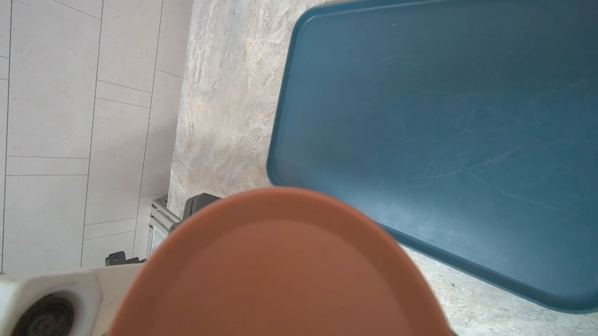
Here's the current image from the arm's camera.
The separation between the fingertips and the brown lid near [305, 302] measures 0.029 m.
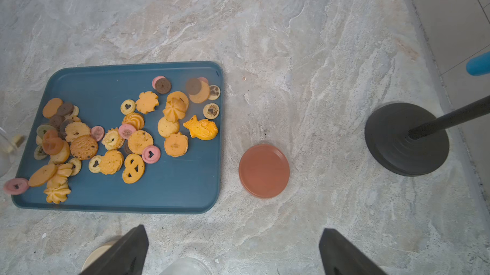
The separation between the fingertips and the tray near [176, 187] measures 0.244 m.
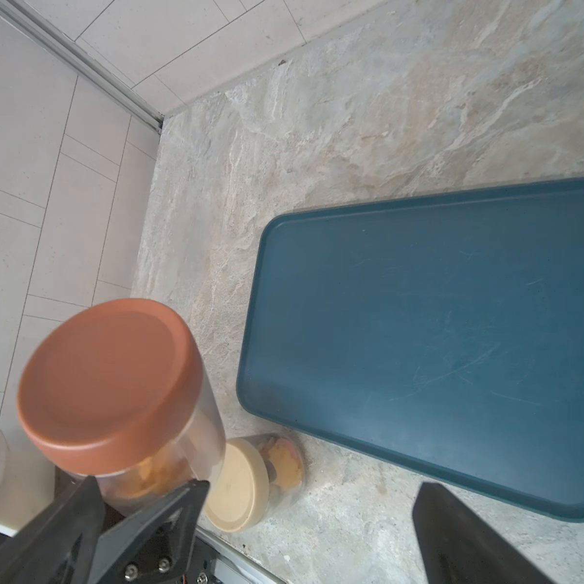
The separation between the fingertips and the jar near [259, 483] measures 0.258 m.
